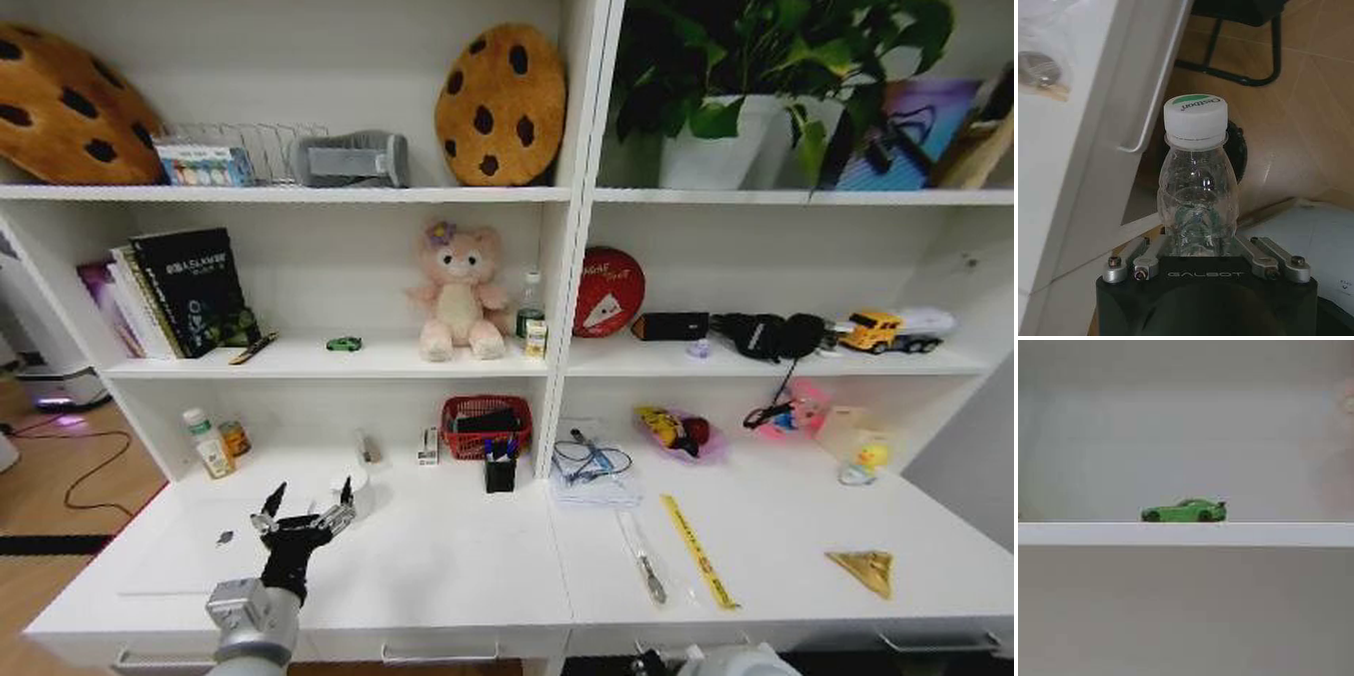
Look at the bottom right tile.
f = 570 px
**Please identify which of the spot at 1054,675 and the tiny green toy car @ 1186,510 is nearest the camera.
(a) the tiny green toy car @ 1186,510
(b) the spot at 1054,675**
a

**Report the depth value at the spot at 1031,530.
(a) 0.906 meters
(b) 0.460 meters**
b

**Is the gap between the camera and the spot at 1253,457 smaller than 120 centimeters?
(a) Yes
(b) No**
a

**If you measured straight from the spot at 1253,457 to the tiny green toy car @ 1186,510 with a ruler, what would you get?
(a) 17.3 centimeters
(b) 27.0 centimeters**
a

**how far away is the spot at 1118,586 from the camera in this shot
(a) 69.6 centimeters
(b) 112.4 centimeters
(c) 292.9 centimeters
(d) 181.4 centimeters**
a

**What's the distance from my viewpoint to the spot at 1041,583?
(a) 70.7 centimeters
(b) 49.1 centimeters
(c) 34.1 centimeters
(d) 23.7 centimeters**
a

